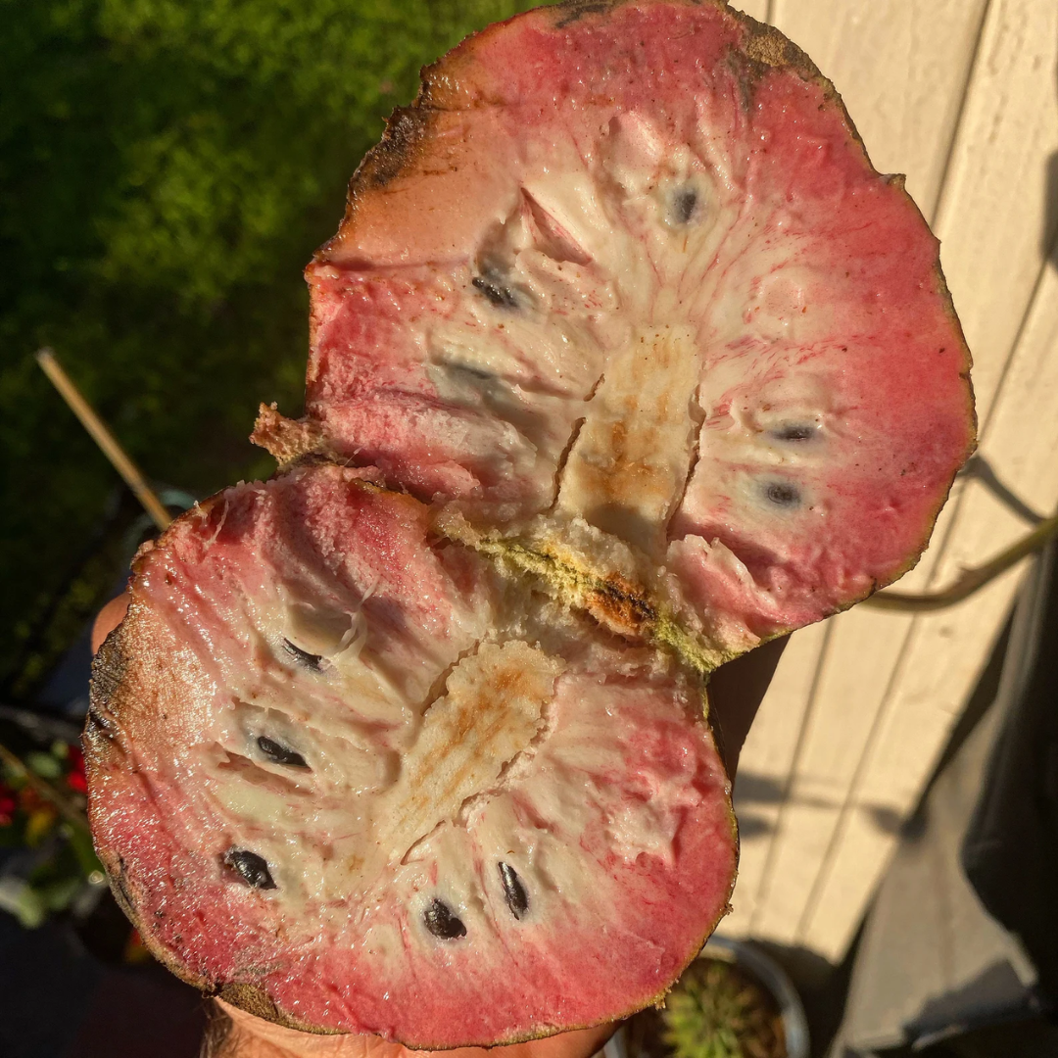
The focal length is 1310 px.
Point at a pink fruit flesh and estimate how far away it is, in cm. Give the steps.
Pixel: (399, 780)
Edges: (114, 637), (700, 934)
Size in the image = sqrt((700 - 114)**2 + (934 - 637)**2) = 657 px
Real size ~ 10.5 cm
Distance = focal length * real size / size in the image = 1310 * 10.5 / 657 = 20.9 cm
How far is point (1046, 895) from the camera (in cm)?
29.9
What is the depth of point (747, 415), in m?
0.207
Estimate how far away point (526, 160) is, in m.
0.203
